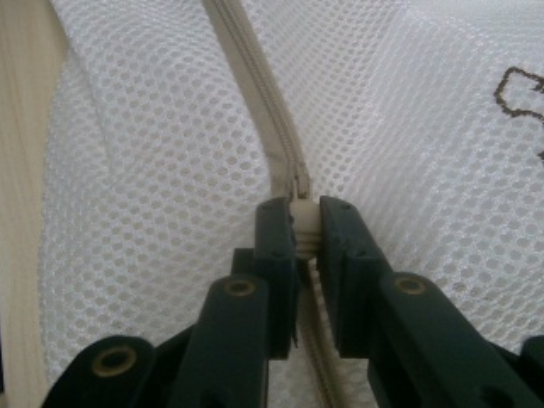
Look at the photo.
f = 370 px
<question>Of point (415, 152) and point (99, 186), which lies nearer to the camera?</question>
<answer>point (99, 186)</answer>
<question>depth from camera for point (36, 208)</question>
<answer>approximately 145 millimetres</answer>
<question>Q: distance between point (36, 208) and point (99, 186)?</question>
<answer>approximately 66 millimetres</answer>
